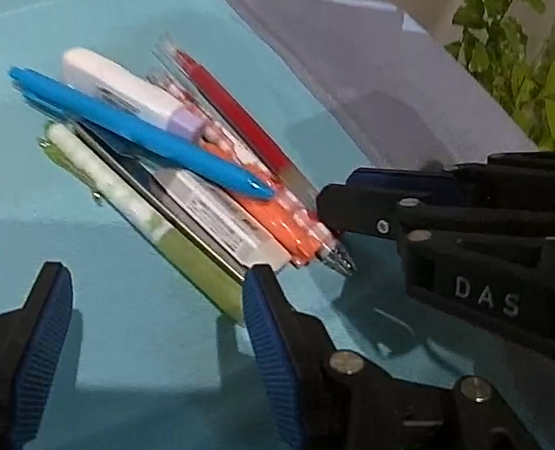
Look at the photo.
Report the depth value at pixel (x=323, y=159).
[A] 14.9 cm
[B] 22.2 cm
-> B
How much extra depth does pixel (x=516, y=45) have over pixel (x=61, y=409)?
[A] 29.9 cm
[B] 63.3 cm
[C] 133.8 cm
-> A
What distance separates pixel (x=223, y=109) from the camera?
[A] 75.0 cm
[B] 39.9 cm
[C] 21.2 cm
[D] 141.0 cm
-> C
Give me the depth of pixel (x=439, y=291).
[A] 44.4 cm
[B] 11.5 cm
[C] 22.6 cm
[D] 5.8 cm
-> B
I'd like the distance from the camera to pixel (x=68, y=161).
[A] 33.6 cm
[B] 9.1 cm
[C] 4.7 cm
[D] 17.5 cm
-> D
